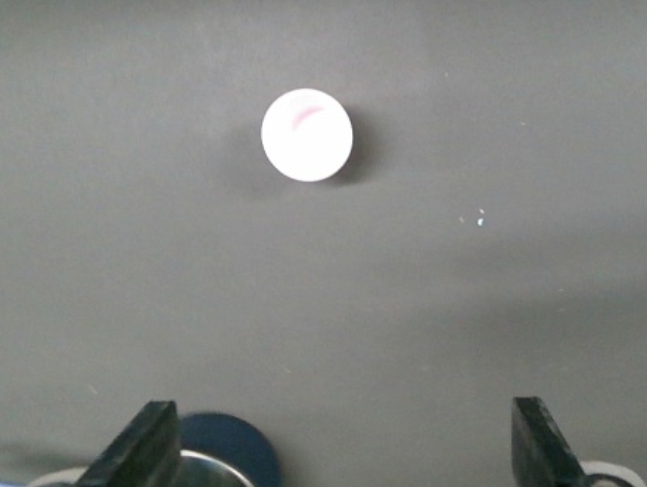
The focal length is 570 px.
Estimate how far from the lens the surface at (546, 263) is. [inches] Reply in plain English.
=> The distance between the lens and the surface at (546, 263) is 22.3 inches.
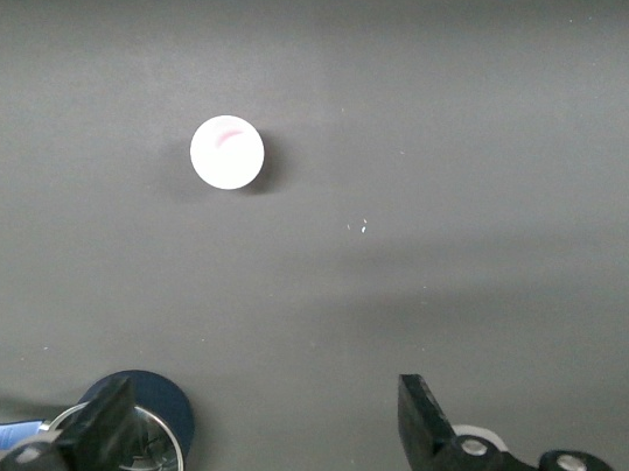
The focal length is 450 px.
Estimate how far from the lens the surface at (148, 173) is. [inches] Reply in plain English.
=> The distance between the lens and the surface at (148, 173) is 21.6 inches.
